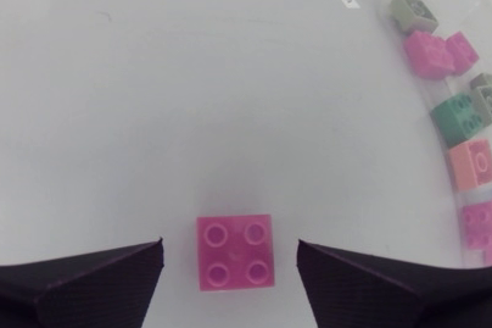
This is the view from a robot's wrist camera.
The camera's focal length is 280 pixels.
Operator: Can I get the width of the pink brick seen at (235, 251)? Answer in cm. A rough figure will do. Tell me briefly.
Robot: The estimated width of the pink brick seen at (235, 251) is 3 centimeters.
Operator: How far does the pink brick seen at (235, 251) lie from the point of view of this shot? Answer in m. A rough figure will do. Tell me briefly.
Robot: Along the camera's viewing axis, the pink brick seen at (235, 251) is 0.11 meters out.
